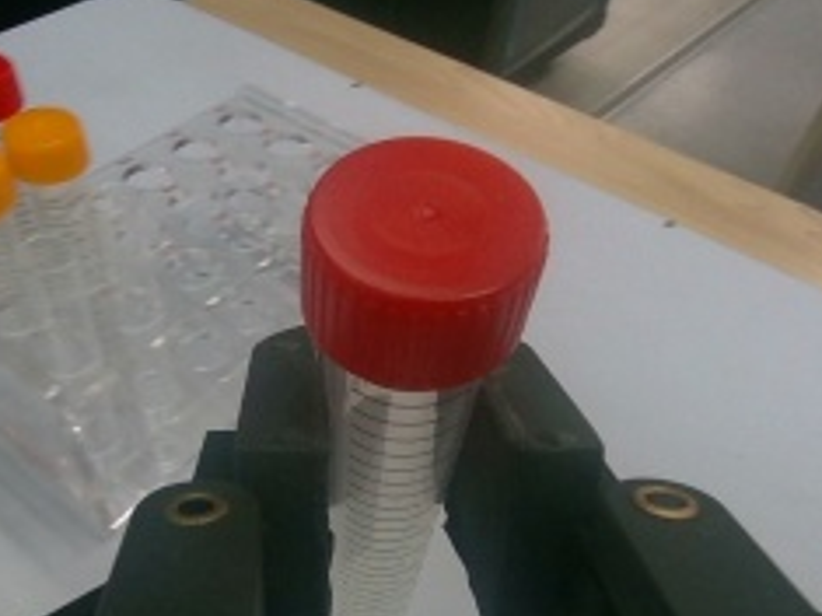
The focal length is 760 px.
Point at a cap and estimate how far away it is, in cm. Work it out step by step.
Location: (47, 145)
Edge pixels: (5, 147), (89, 147)
Span in the image = 89 - 5 = 84 px
Physical span: about 2.0 cm
Distance = focal length * physical span / span in the image = 760 * 2.0 / 84 = 18.1 cm
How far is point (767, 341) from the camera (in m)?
0.328
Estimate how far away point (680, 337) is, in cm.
32.7
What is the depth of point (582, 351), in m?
0.319
